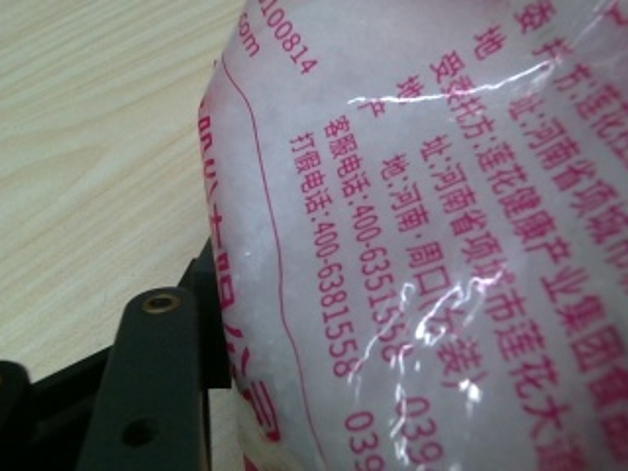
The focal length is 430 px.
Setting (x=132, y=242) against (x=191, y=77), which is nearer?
(x=132, y=242)

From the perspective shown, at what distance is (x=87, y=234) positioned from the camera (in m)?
0.123

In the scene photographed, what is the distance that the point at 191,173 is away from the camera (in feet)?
0.433

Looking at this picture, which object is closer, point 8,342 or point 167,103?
point 8,342

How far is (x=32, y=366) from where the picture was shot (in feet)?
0.344

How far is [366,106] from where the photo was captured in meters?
0.075

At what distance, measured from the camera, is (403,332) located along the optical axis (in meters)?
0.063

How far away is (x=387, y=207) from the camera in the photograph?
70mm

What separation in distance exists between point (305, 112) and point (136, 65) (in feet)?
0.368

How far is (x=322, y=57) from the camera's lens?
0.078 meters

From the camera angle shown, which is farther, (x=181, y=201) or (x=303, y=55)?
(x=181, y=201)

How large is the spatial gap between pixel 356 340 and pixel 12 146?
0.461 feet

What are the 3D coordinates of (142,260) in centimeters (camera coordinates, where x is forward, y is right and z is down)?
(11.8, -4.8, 0.7)

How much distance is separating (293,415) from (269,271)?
0.078 ft

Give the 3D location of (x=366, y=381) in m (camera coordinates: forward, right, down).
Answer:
(0.063, 0.008, 0.022)

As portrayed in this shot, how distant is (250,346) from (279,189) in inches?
1.11

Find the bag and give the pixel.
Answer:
(491,236)

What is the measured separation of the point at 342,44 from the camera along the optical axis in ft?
0.251
